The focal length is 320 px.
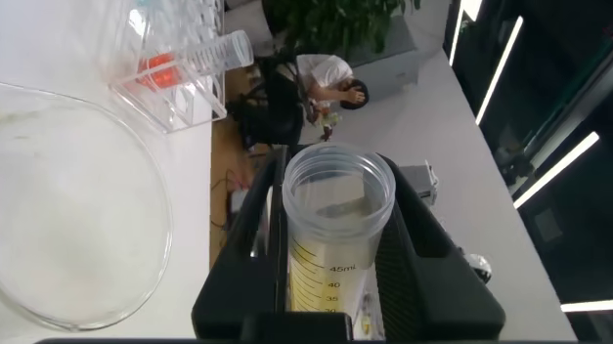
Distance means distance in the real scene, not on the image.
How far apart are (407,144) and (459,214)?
0.890 meters

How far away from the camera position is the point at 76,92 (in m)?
0.246

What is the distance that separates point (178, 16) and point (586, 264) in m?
4.804

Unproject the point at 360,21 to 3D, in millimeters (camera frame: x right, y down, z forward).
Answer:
(465, -1297, 2755)

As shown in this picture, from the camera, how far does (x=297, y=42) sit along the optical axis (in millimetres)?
2910

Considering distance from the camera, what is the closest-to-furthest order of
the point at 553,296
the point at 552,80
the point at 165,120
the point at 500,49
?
the point at 165,120
the point at 553,296
the point at 552,80
the point at 500,49

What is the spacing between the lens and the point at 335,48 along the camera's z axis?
9.717ft

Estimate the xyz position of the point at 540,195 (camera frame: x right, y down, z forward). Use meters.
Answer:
(3.034, 0.312, 4.118)

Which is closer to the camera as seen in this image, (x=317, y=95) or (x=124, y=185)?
(x=124, y=185)

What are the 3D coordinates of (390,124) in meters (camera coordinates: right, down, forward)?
(0.936, -0.527, 3.555)

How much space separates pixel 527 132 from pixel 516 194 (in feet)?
2.800

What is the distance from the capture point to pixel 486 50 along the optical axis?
4730 mm

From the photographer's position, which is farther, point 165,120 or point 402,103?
point 402,103

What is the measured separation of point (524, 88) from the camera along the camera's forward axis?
4.222 metres

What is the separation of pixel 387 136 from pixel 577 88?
193.7 cm

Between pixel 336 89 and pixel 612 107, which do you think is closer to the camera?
pixel 336 89

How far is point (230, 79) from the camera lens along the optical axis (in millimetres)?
2772

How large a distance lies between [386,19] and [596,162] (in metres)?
2.775

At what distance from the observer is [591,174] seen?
11.427ft

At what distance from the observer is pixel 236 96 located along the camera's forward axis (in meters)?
2.810

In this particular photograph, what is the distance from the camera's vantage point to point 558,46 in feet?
11.630

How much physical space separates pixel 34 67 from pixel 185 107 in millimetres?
180

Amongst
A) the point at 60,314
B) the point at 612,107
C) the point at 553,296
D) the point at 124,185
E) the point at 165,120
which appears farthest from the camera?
the point at 612,107
